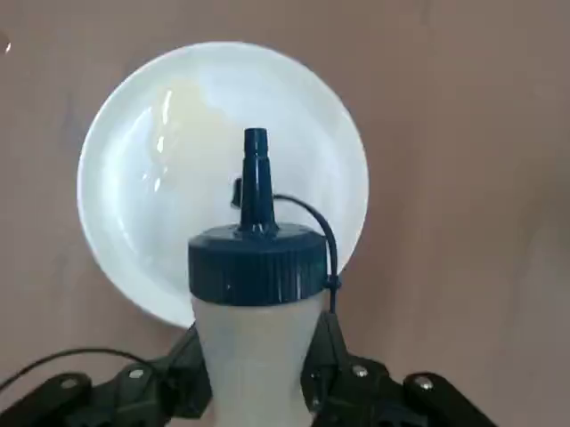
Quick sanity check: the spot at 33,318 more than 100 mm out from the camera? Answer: Yes.
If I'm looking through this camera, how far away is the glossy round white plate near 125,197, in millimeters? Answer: 217 mm.
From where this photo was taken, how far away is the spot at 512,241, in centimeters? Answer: 32.2 cm.
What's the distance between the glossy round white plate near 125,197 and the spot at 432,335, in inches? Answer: 11.0 in.
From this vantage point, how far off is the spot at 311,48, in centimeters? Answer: 24.1 cm.
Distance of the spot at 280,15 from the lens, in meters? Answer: 0.232 m.
